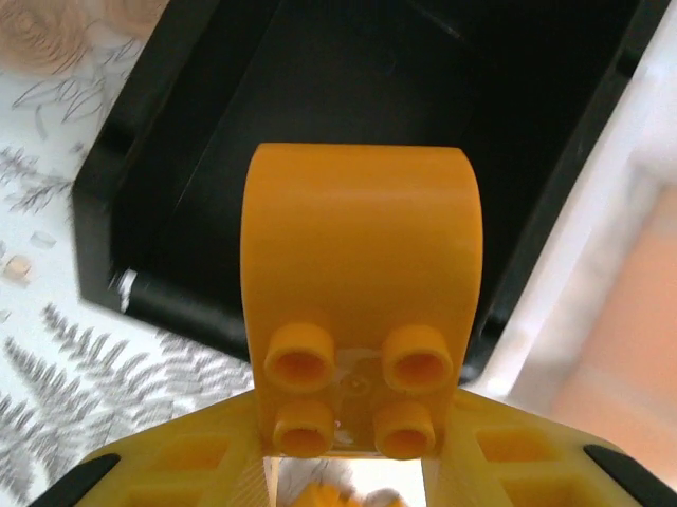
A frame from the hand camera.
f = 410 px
Query: the depth at the point at [584, 134]?
Result: 12.3 cm
Query: Check whether the distance from the camera to the point at [139, 146] is below 6 cm. (yes/no)
Result: no
Query: Estimate the distance between the camera and the point at [323, 379].
Result: 6.2 cm
